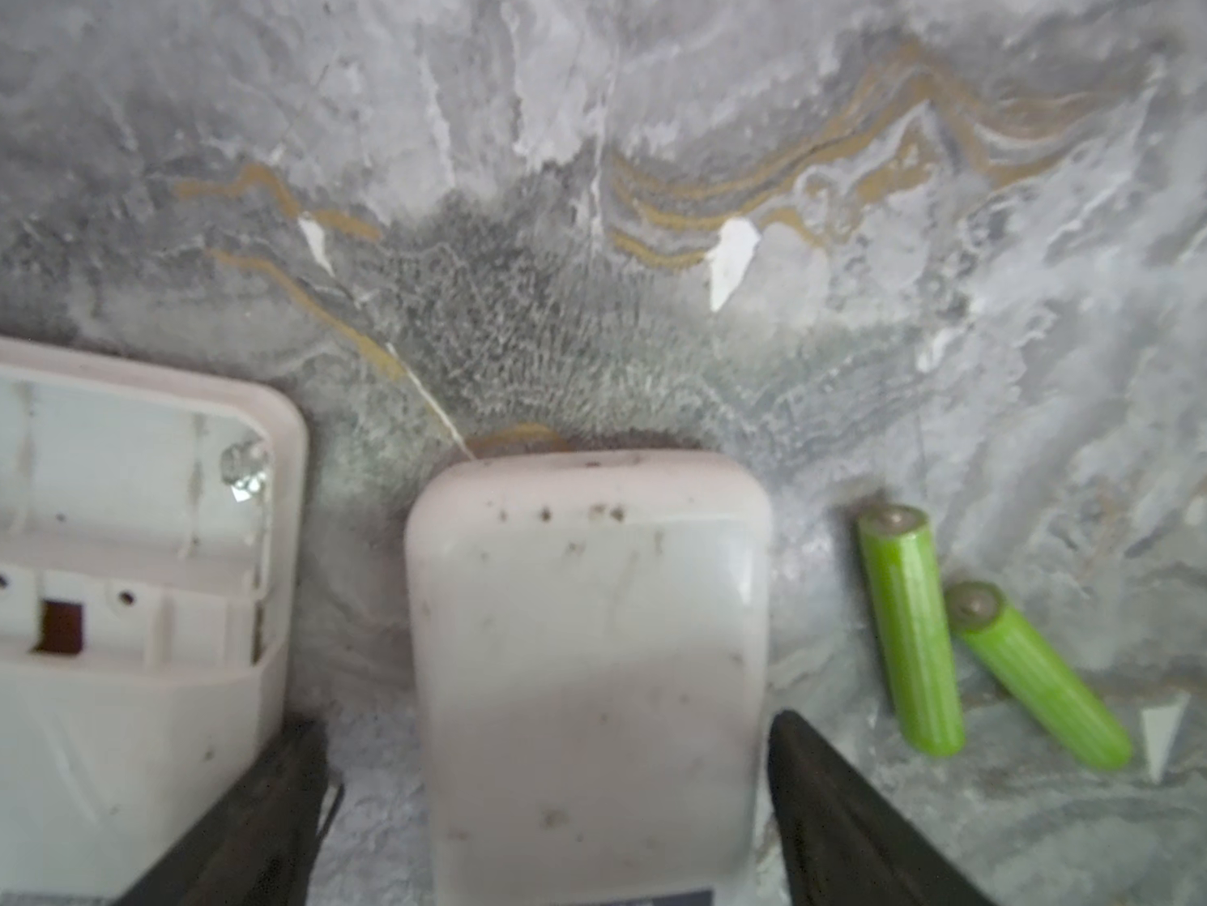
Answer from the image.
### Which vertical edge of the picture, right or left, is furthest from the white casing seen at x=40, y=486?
right

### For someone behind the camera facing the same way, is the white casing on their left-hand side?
yes

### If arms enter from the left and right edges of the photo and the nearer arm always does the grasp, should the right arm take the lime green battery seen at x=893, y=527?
yes

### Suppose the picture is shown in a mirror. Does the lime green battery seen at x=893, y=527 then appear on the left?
yes

